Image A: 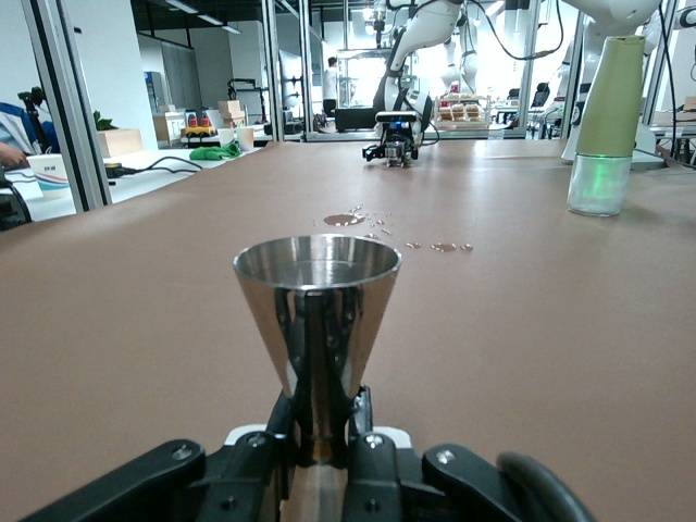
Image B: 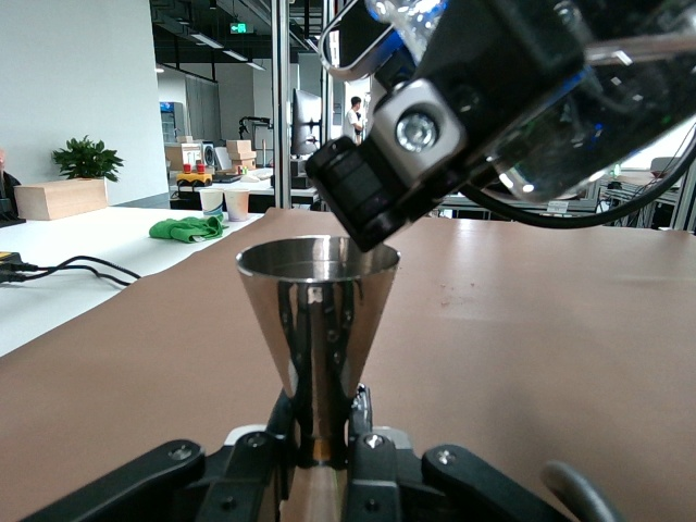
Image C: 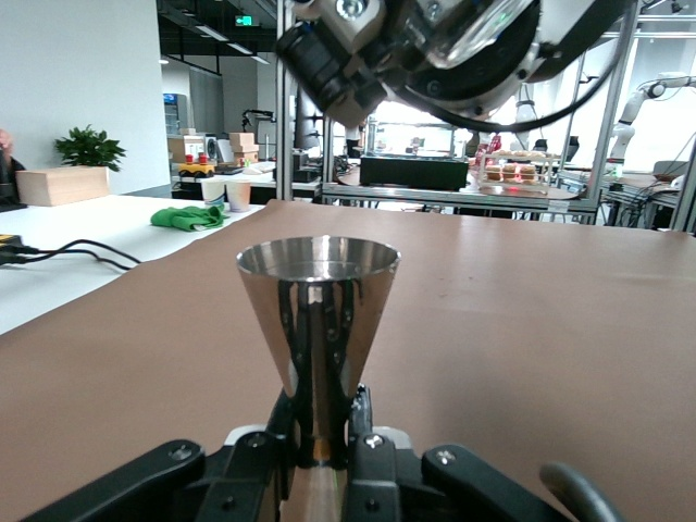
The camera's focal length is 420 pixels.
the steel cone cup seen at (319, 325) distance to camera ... 100 mm
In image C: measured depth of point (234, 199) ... 1217 mm
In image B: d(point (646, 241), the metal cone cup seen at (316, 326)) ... 1187 mm
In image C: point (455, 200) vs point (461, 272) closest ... point (461, 272)
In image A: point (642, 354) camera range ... 280 mm
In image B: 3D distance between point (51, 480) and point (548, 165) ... 356 mm
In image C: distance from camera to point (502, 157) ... 2081 mm
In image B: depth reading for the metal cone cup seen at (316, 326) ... 101 mm
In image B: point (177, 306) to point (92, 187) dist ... 986 mm
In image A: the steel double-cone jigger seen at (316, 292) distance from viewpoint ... 97 mm
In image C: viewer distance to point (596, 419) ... 354 mm
